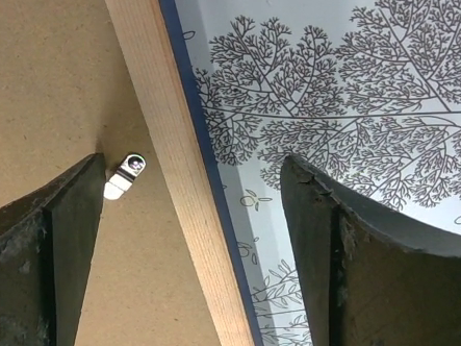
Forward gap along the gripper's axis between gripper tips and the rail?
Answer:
approx. 0.6 inches
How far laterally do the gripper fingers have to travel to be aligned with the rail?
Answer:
left: 0.6 inches
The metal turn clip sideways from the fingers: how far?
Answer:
left: 1.0 inches
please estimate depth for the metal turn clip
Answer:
approx. 6.1 inches
